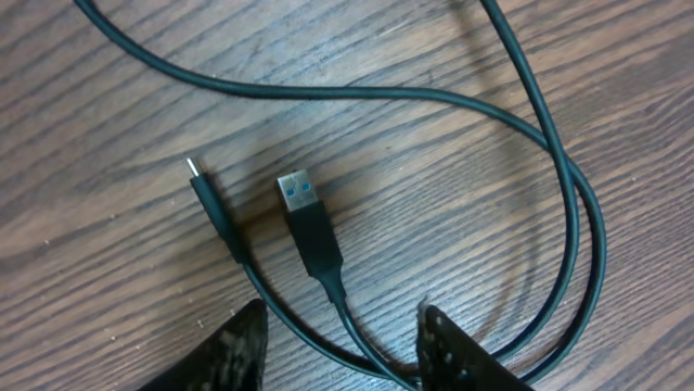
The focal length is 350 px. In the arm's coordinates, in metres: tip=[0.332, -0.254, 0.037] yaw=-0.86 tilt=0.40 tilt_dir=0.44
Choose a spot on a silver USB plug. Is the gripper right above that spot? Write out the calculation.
Silver USB plug: pixel (297, 191)
Where the gripper would land: (334, 278)
Offset right in the picture ≈ -0.014 m
Offset up in the picture ≈ 0.033 m
Picture right, in the arm's axes = (cos(yaw), sin(yaw)) = (cos(-0.86), sin(-0.86)) = (0.652, -0.758)
Picture up, in the arm's axes = (-sin(yaw), cos(yaw)) = (0.758, 0.652)
Move = offset right · picture right + offset up · picture up = -0.014 · (0.652, -0.758) + 0.033 · (0.758, 0.652) = (0.016, 0.032) m
Target = tip + move = (0.332, -0.254) + (0.016, 0.032) = (0.348, -0.222) m
Length of the move = √(0.016² + 0.032²) = 0.036 m
Lined up (within 0.02 m)? 0.036 ≥ 0.02, so no
